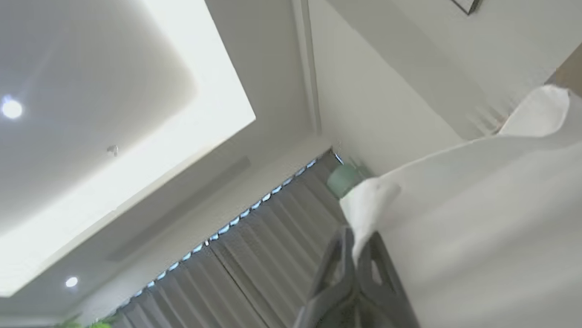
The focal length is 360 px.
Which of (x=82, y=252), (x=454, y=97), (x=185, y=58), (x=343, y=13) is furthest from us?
(x=82, y=252)

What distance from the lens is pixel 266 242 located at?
3.437 m

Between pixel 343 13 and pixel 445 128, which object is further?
pixel 343 13

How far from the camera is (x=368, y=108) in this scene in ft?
7.800

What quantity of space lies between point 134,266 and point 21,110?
6.247 ft

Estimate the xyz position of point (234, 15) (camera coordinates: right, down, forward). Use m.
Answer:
(-0.300, -0.826, 2.219)

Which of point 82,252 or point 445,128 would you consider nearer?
point 445,128

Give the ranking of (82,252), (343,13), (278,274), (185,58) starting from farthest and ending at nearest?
(278,274)
(82,252)
(185,58)
(343,13)

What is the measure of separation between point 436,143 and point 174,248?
2.569 meters

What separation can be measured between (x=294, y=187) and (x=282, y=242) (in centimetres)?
56.5

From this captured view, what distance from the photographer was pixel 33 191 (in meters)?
2.284

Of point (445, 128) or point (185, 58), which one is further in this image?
point (185, 58)

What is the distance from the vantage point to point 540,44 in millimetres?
1292

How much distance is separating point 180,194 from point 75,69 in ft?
4.656

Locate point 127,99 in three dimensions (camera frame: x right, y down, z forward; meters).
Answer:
(-0.900, -0.351, 2.249)

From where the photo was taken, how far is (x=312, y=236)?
3.406m

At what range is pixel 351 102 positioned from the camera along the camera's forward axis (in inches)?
101.14

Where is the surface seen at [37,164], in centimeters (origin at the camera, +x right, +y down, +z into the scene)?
(-135.8, 1.0, 218.7)

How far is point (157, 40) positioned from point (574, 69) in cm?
191.8

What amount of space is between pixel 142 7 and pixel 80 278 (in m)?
2.344

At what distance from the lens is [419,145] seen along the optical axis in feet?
6.704

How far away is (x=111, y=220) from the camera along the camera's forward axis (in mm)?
2737

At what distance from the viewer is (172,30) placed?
6.882 feet
